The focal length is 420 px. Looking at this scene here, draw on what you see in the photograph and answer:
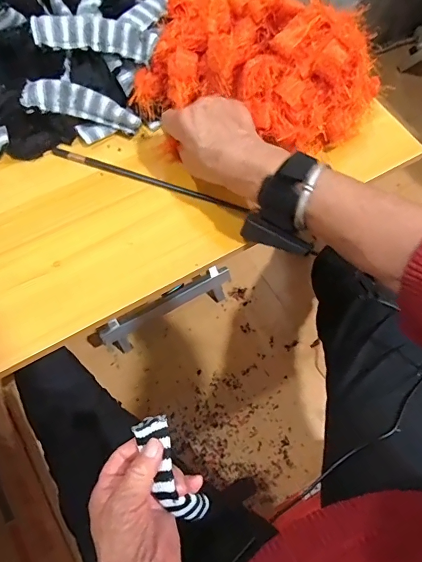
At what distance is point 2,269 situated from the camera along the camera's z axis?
40.8cm

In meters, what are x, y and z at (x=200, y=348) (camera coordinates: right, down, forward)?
(-0.022, 0.139, 0.871)

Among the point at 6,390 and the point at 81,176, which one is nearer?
the point at 81,176

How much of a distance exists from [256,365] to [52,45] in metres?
0.653

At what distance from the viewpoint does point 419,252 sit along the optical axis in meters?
0.301

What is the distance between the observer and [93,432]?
53.8 cm

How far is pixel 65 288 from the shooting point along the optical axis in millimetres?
410

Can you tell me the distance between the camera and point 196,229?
434 mm

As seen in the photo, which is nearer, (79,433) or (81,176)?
(81,176)

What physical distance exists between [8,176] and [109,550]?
36.8 cm

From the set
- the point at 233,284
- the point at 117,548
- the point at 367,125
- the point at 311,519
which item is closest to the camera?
the point at 117,548

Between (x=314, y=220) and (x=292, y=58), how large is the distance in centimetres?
17.9

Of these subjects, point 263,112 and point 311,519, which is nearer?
point 311,519

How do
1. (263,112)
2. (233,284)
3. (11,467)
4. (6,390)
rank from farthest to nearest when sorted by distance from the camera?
(233,284), (6,390), (11,467), (263,112)

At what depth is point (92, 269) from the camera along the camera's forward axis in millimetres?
420

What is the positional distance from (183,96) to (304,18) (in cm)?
13.7

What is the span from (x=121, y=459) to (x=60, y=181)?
0.286 m

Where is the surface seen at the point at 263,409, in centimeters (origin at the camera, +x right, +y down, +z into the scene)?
(10.4, 25.3, 83.0)

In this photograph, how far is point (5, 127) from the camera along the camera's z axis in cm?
43.2

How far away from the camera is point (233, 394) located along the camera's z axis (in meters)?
0.836

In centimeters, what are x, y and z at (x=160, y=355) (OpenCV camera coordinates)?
(-10.4, 15.3, 86.4)

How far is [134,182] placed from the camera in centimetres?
44.8

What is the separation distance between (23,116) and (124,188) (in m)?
0.132
